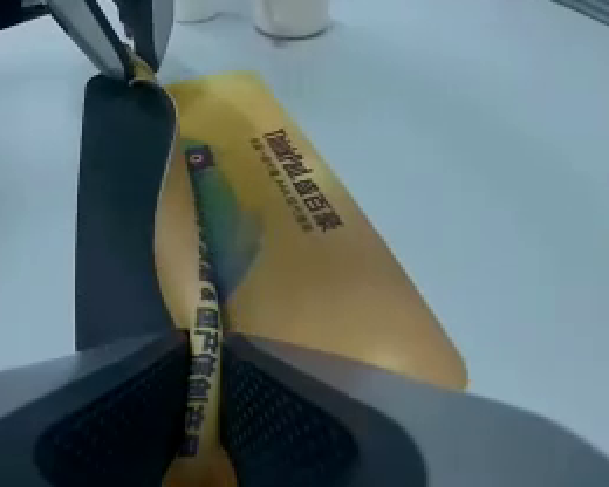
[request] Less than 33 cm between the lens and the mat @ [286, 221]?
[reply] yes
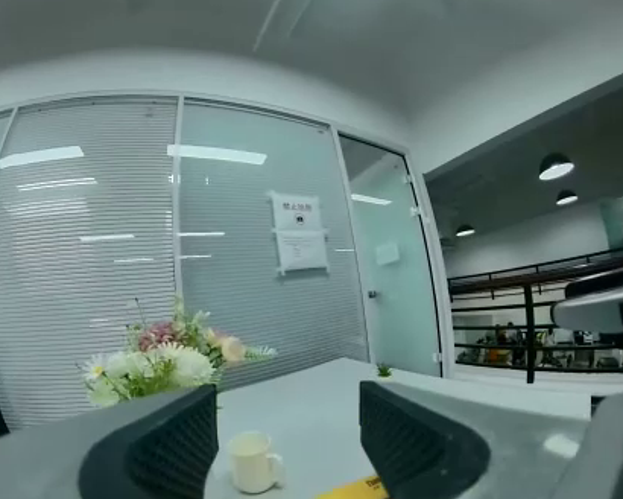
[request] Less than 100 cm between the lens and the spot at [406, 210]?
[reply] no
